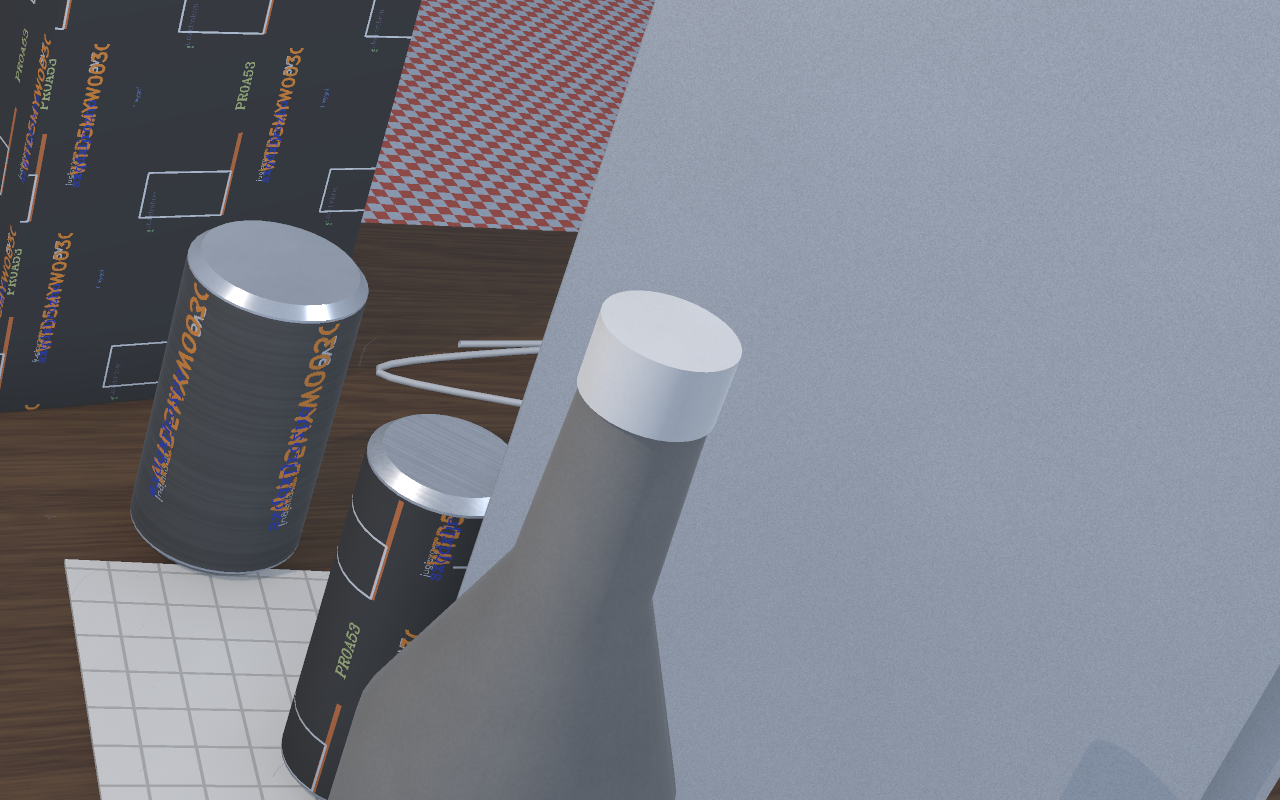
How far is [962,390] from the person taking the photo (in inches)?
20.96

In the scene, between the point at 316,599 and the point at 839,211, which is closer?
the point at 839,211

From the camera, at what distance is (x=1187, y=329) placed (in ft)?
1.645

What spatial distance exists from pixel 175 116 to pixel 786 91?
1.188 ft

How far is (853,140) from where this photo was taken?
1.711 feet

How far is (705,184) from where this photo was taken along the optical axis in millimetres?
543

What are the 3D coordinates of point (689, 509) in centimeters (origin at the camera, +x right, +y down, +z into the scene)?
(1.3, 3.0, 58.0)

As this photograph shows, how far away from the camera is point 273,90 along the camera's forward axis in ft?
2.735

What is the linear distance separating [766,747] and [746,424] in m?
0.097

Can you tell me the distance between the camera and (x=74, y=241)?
2.699ft

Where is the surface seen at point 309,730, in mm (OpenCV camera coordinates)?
(-110, 110, 708)

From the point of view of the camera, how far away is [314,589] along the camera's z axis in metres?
0.816

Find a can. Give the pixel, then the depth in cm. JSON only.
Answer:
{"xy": [246, 396], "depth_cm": 75.9}

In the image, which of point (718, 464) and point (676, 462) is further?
point (718, 464)

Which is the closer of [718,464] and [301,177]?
[718,464]

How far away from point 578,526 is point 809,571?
0.146 meters

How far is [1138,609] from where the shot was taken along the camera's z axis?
0.532 meters

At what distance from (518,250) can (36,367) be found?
32.1 cm
